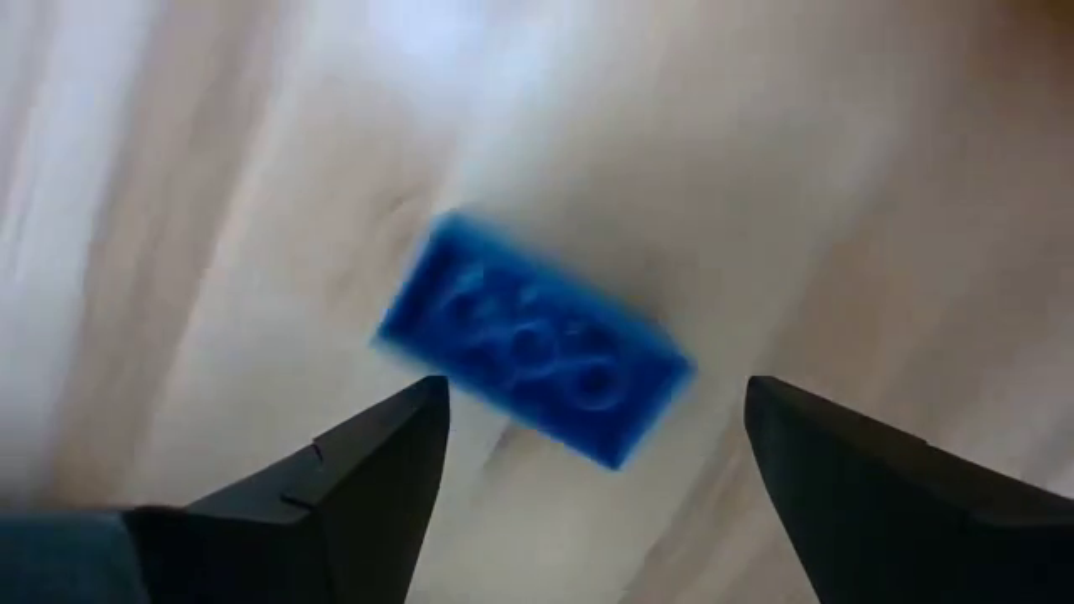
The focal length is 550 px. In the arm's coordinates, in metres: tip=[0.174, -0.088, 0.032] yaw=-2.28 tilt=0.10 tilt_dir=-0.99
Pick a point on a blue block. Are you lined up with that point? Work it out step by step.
Blue block: at (534, 341)
Going straight down, the gripper lands at: (584, 373)
Offset right in the image ≈ -0.011 m
Offset up in the image ≈ 0.008 m
Image right, in the arm's axes = (cos(yaw), sin(yaw)) = (cos(-2.28), sin(-2.28)) = (-0.651, -0.759)
Image up, in the arm's axes = (-sin(yaw), cos(yaw)) = (0.759, -0.651)
Move = offset right * image right + offset up * image up = -0.011 * (-0.651, -0.759) + 0.008 * (0.759, -0.651) = (0.013, 0.003) m
New position = tip + move = (0.174, -0.088) + (0.013, 0.003) = (0.187, -0.085) m
Length of the move = sqrt(0.013^2 + 0.003^2) = 0.013 m
Lined up (within 0.02 m)? 0.013 < 0.02, so yes
